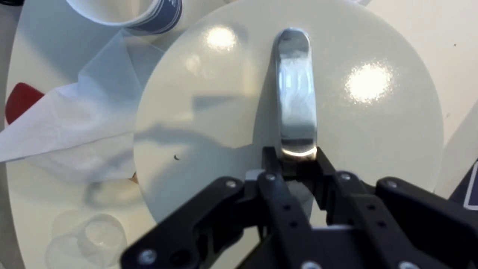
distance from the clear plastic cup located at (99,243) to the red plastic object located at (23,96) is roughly 8 inches
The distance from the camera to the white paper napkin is 13 inches.
